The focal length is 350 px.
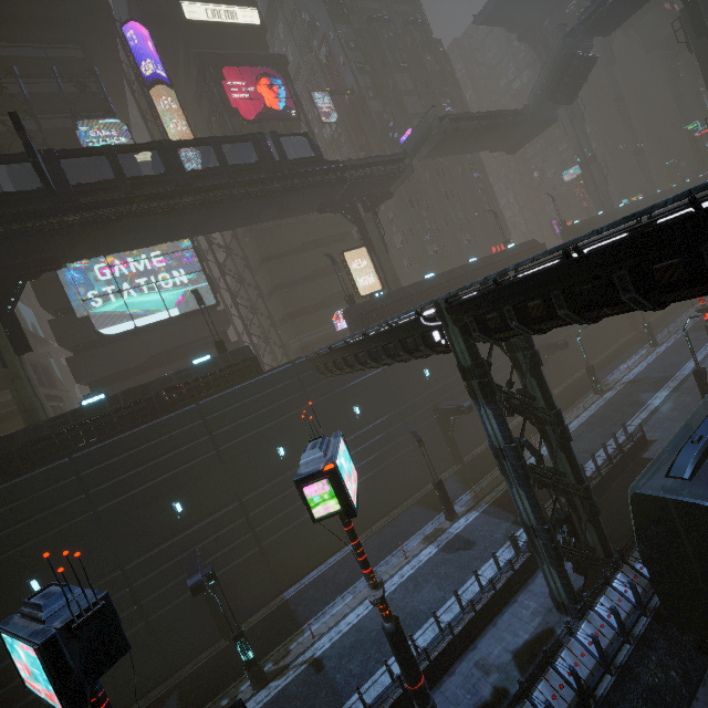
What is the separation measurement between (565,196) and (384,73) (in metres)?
49.6

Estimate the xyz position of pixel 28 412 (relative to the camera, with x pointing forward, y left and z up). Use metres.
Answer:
(18.66, 17.17, -3.06)

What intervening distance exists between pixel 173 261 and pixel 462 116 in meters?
29.5

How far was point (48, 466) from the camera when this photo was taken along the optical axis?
1652 cm

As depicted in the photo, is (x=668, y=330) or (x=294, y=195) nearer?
(x=294, y=195)

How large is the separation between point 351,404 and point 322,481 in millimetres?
15178

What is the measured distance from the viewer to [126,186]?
20.1 metres

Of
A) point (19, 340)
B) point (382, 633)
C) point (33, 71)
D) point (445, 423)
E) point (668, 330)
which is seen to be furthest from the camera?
point (668, 330)

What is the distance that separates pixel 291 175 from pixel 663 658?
29.2m

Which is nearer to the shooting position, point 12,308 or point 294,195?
point 12,308

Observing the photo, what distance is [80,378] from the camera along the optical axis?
26.1 metres

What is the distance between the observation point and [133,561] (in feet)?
57.7

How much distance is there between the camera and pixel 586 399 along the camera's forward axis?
28.6 metres

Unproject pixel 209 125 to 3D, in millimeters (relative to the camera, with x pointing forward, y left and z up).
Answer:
(37188, 15166, 23998)

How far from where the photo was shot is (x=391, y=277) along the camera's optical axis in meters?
30.6

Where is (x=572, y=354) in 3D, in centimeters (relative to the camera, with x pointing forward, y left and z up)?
(3556, -2195, -6)

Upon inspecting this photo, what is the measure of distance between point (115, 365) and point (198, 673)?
20.7 metres

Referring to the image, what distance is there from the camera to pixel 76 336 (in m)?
26.4

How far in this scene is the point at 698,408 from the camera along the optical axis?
21.2 m

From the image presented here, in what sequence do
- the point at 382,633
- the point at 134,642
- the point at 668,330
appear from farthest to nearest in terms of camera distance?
1. the point at 668,330
2. the point at 134,642
3. the point at 382,633

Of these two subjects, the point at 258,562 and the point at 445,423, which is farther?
the point at 445,423

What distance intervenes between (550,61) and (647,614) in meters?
45.6

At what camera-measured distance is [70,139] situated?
28.8m
